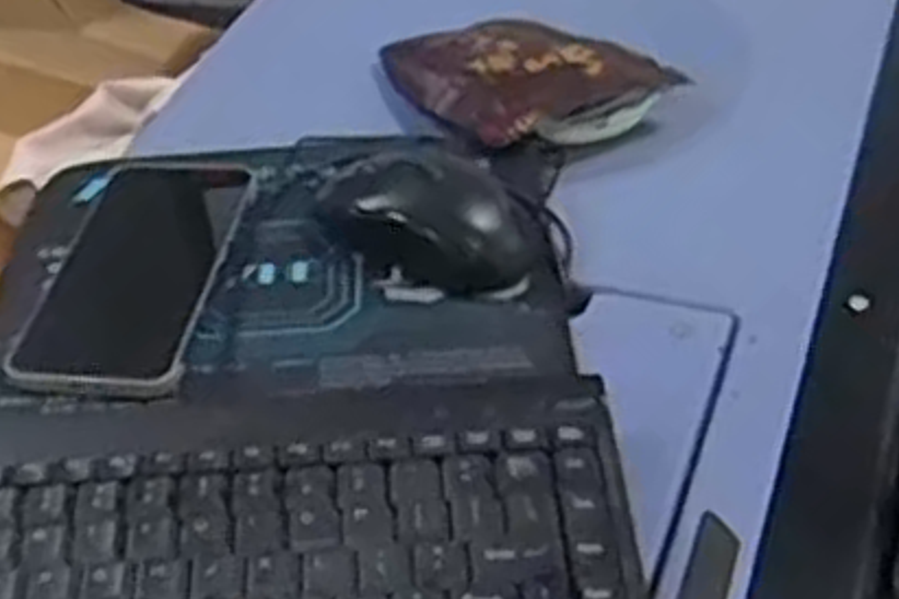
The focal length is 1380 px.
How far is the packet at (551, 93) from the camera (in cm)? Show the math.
Opposite edges: (389, 85), (686, 79)
Real size ≈ 16.5 cm
Size in pixels = sqrt((686 - 389)^2 + (85 - 79)^2) = 297 px
Depth = focal length * real size / size in pixels = 1380 * 16.5 / 297 = 76.7 cm
